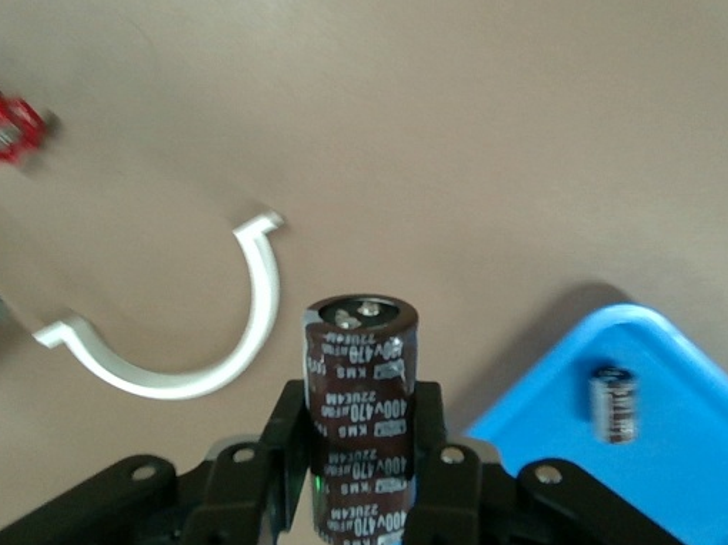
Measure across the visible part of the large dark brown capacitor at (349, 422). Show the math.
True span ≈ 2.4 cm
Edges: (313, 422), (411, 422)
Span in pixels = 411 - 313 = 98 px
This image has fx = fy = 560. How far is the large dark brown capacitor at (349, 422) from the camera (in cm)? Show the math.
Depth = focal length · true span / span in pixels = 560 · 2.4 / 98 = 13.7 cm
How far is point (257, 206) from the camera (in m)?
0.400
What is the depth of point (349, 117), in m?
0.387
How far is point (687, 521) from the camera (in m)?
0.416
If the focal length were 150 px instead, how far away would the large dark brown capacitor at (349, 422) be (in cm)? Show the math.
Depth = focal length · true span / span in pixels = 150 · 2.4 / 98 = 3.7 cm
